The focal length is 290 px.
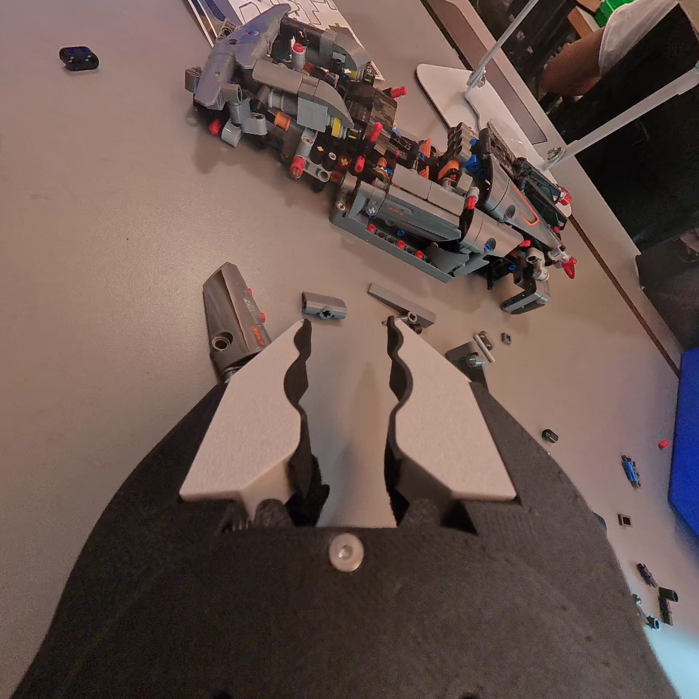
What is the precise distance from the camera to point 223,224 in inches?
6.21

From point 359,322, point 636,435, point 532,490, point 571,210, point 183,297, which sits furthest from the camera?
point 571,210

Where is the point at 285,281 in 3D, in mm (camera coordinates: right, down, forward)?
(-36, -38, 164)

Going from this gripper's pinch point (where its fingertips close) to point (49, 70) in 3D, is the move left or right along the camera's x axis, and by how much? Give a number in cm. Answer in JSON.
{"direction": "left", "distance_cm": 14.5}

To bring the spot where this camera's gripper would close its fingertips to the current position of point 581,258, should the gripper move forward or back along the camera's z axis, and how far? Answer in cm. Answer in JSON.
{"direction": "forward", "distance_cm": 20.6}

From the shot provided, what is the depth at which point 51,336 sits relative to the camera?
0.363 feet

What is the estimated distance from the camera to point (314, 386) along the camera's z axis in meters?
0.152

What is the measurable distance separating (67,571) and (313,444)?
0.091 meters

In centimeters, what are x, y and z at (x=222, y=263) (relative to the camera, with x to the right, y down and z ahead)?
(-6.5, -4.4, 15.1)

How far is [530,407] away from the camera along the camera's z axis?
225 mm

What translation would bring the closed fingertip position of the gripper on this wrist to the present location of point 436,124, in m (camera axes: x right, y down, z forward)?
(0.089, -0.217, 0.149)

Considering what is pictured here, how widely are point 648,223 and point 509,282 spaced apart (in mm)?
932

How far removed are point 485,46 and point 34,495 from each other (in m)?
0.704

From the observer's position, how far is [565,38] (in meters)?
1.258

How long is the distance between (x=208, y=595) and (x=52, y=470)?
3.82 inches

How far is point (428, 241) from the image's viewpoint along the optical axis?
8.44 inches

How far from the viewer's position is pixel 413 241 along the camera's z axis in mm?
217

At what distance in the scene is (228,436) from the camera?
0.244 feet

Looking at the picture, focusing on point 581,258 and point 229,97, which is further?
point 581,258

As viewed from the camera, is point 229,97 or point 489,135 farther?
point 489,135

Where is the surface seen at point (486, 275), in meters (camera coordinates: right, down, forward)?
(0.119, -0.065, 0.255)

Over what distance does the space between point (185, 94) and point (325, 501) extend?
24.0 cm

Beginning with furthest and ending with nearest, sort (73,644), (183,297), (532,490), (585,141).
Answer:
1. (585,141)
2. (183,297)
3. (532,490)
4. (73,644)

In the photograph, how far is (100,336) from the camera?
0.118 metres

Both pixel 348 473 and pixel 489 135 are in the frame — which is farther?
pixel 489 135

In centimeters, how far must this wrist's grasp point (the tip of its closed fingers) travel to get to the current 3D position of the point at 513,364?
15.5
